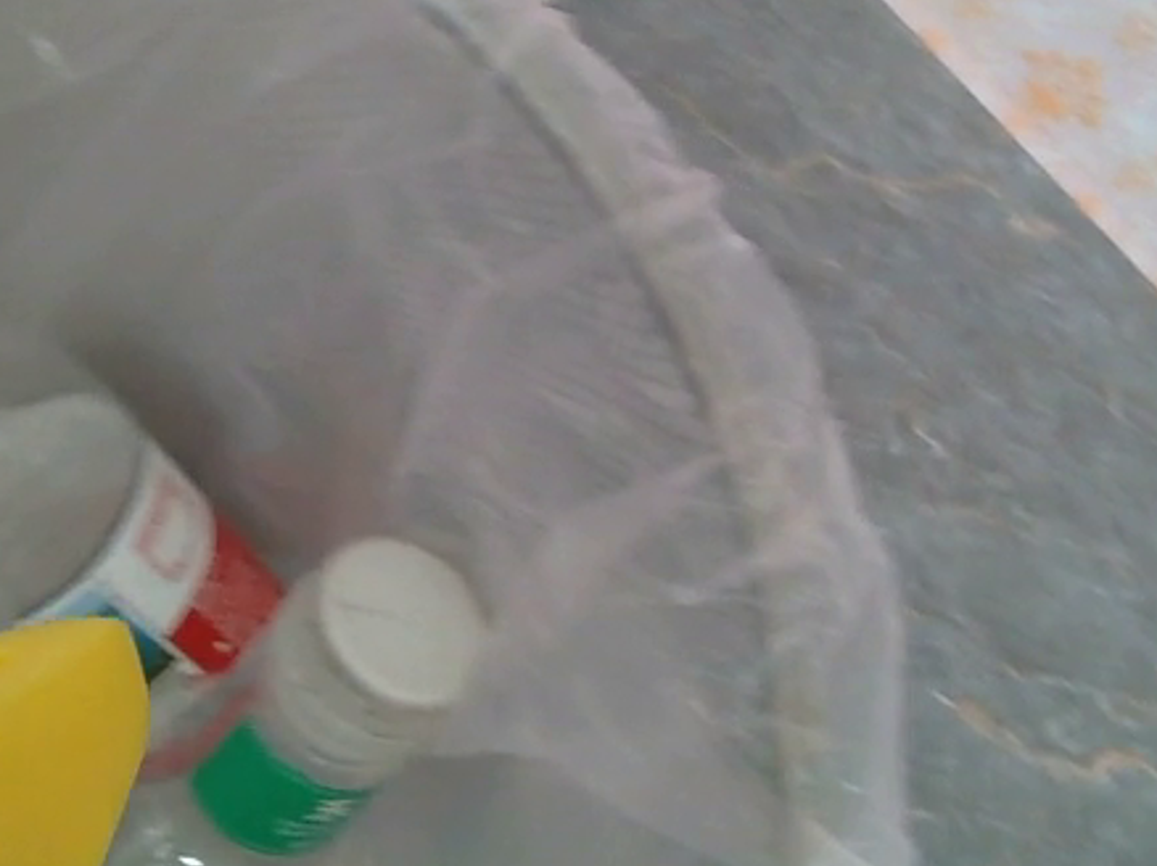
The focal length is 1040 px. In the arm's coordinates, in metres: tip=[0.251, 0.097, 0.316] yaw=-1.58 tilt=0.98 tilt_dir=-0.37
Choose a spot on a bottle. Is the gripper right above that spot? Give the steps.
Bottle: pixel (368, 653)
Where the gripper would land: (369, 721)
Offset right in the picture ≈ -0.002 m
Offset up in the picture ≈ 0.011 m
Picture right, in the arm's axes = (cos(yaw), sin(yaw)) = (cos(-1.58), sin(-1.58)) = (-0.009, -1.000)
Picture up, in the arm's axes = (-sin(yaw), cos(yaw)) = (1.000, -0.009)
Move = offset right × picture right + offset up × picture up = -0.002 × (-0.009, -1.000) + 0.011 × (1.000, -0.009) = (0.011, 0.002) m
Target = tip + move = (0.251, 0.097) + (0.011, 0.002) = (0.262, 0.099) m
Length of the move = √(0.011² + 0.002²) = 0.011 m
Lined up (within 0.02 m)? 0.011 < 0.02, so yes
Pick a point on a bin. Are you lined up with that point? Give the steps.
Bin: pixel (167, 85)
Where the gripper would land: (369, 721)
Offset right in the picture ≈ -0.054 m
Offset up in the picture ≈ 0.103 m
Picture right, in the arm's axes = (cos(yaw), sin(yaw)) = (cos(-1.58), sin(-1.58)) = (-0.009, -1.000)
Picture up, in the arm's axes = (-sin(yaw), cos(yaw)) = (1.000, -0.009)
Move = offset right × picture right + offset up × picture up = -0.054 × (-0.009, -1.000) + 0.103 × (1.000, -0.009) = (0.103, 0.053) m
Target = tip + move = (0.251, 0.097) + (0.103, 0.053) = (0.354, 0.150) m
Length of the move = √(0.103² + 0.053²) = 0.116 m
Lined up (within 0.02 m)? 0.116 ≥ 0.02, so no
